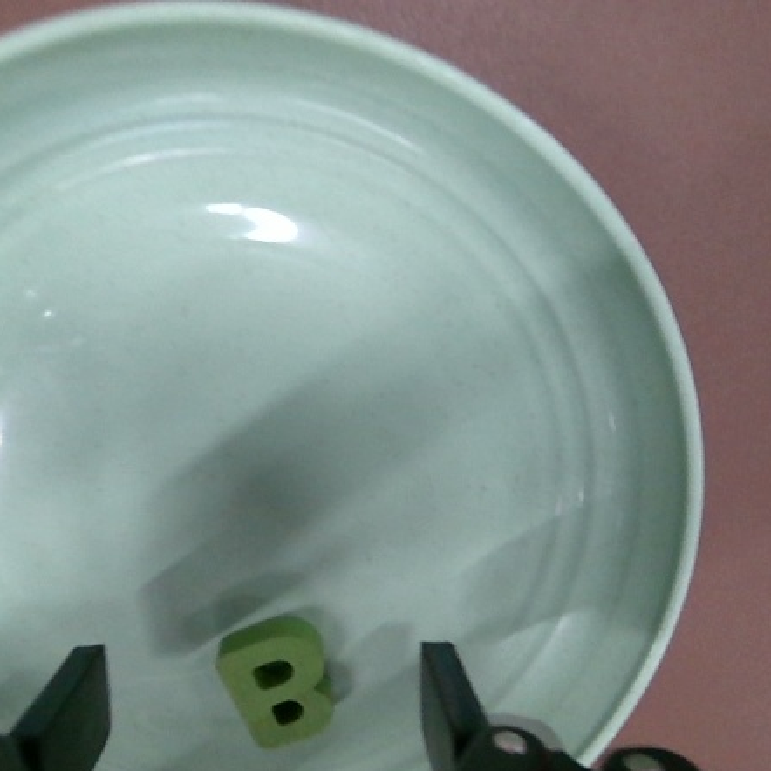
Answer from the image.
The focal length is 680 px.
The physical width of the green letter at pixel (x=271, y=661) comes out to 2.5 cm.
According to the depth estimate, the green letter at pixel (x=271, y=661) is 16.1 cm from the camera.
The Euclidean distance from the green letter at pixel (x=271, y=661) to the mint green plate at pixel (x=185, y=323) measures 8.2 cm.
